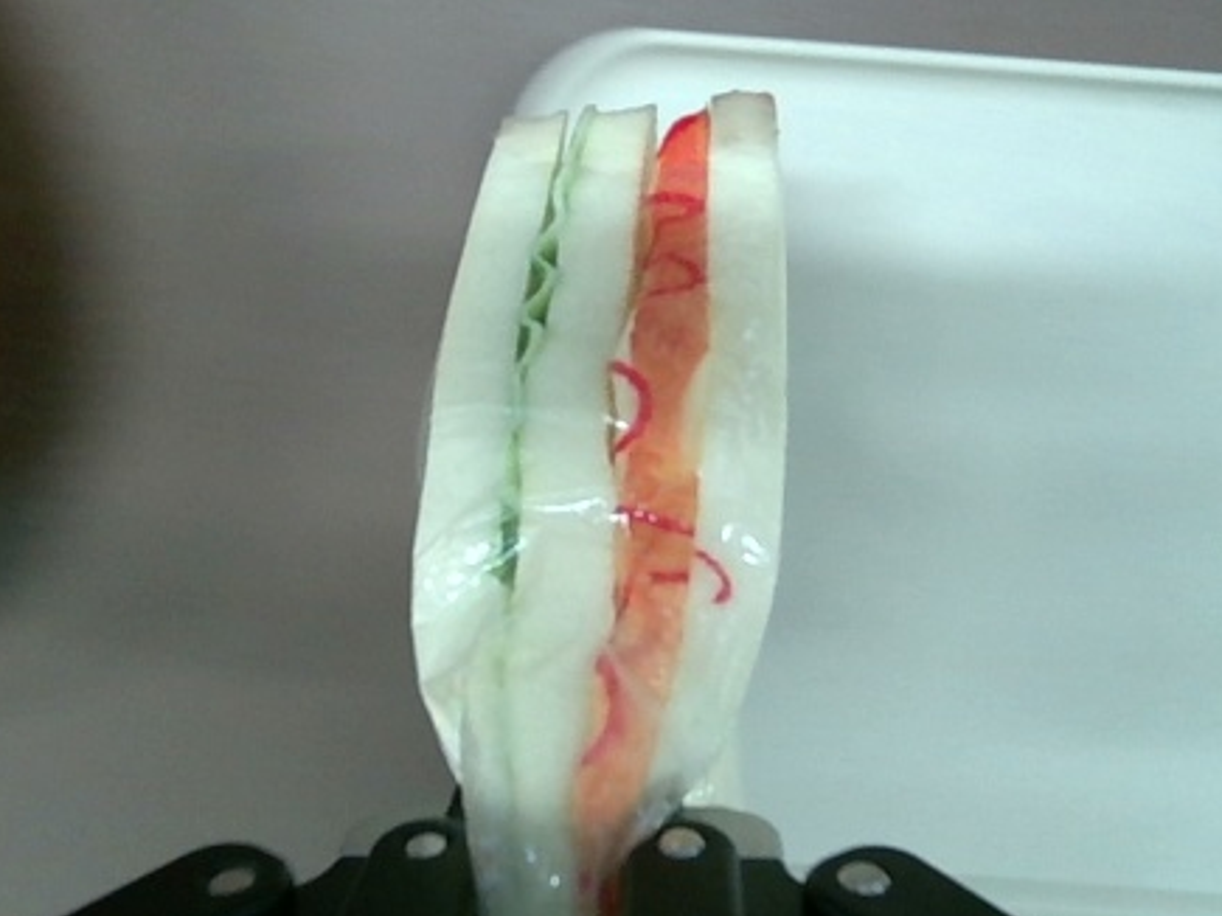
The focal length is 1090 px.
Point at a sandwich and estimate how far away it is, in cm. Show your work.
Location: (608, 538)
Endpoints: (413, 570), (772, 589)
Span in pixels = sqrt((772 - 413)**2 + (589 - 570)**2) = 360 px
Real span ~ 4.3 cm
Distance = focal length * real span / span in pixels = 1090 * 4.3 / 360 = 13.0 cm
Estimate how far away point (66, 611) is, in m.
0.328
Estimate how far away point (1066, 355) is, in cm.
29.7
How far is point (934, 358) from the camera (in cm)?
29.8
